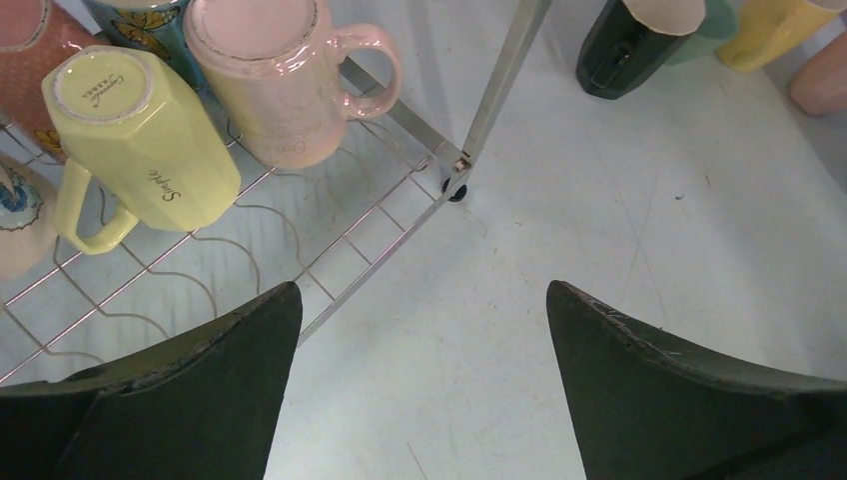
To place the pink cup at [42, 34] at the rack at [322, 220], the robot would have to move it horizontally to the right in the image.
On the horizontal axis of the image, the gripper is positioned relative to the yellow cup at [142, 142] on the right.
Toward the rack at [322, 220], the yellow cup at [142, 142] must move in the image in this vertical direction: down.
Looking at the image, the yellow cup at [142, 142] is positioned relative to the pink cup at [42, 34] in this vertical direction: down.
Pushing the yellow cup at [142, 142] to the rack at [322, 220] moves it, in depth from the camera, farther
Pushing the rack at [322, 220] to the pink cup at [42, 34] moves it, in depth from the camera, closer
